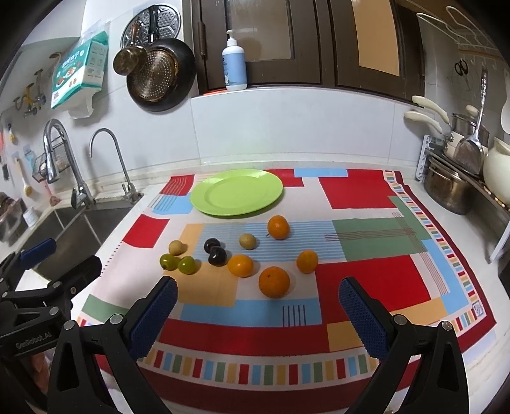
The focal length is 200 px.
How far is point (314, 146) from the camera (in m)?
0.516
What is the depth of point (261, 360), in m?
0.179
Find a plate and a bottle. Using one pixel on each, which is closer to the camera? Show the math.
Plate: pixel (236, 192), depth ≈ 47.5 cm
Bottle: pixel (234, 64), depth ≈ 38.9 cm
Depths: 38.9 < 47.5
Answer: bottle
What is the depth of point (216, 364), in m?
0.176
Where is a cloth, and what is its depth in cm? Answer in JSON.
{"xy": [366, 280], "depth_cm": 25.1}
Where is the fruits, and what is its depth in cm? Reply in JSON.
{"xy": [242, 258], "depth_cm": 27.3}
